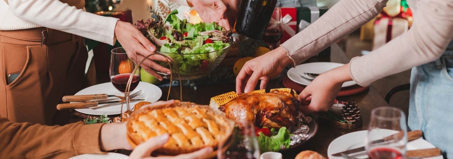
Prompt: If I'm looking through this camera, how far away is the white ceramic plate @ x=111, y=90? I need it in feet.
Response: Approximately 6 ft.

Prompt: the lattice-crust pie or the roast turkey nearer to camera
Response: The lattice-crust pie is closer.

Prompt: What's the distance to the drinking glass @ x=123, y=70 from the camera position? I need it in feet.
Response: Around 5 ft.

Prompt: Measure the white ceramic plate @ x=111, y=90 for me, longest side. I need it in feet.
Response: I'd say 1 ft.

